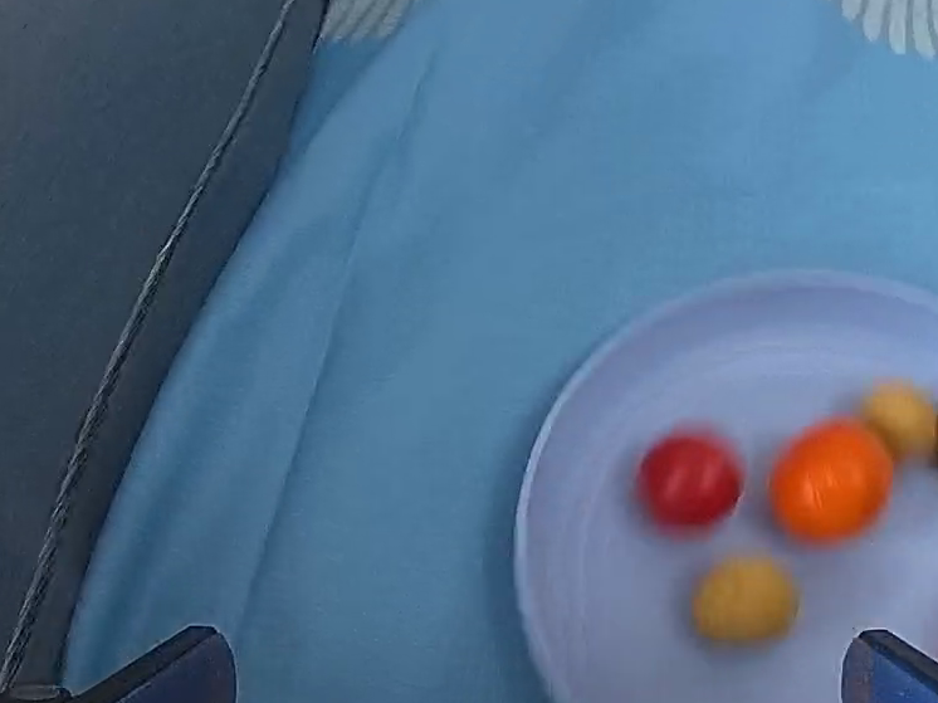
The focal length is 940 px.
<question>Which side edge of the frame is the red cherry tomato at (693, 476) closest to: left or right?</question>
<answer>Right.</answer>
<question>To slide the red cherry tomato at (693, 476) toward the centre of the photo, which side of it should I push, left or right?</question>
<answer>Right.</answer>
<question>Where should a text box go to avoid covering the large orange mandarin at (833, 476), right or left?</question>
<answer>Left.</answer>
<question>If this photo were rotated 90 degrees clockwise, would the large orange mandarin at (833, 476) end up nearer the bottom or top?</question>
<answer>Bottom.</answer>
